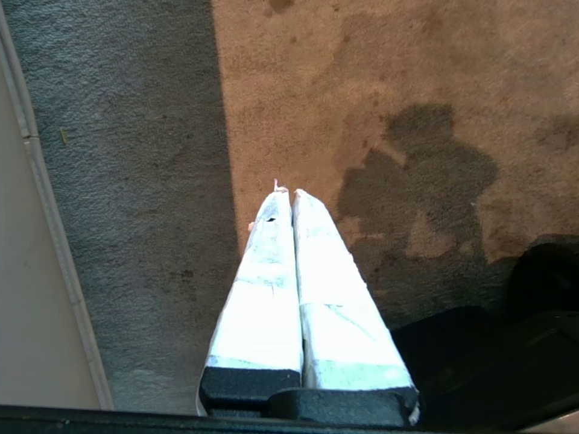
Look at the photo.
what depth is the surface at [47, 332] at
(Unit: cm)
about 26.2 centimetres

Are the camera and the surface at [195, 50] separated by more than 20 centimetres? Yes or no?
yes

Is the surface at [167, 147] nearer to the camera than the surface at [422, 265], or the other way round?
the surface at [167, 147]

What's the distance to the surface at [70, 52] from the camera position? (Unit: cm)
about 38.3 centimetres

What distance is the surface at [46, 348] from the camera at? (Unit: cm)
about 25.8 centimetres

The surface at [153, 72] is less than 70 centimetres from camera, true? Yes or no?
yes

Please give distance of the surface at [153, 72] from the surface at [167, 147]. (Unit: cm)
about 7.9 centimetres

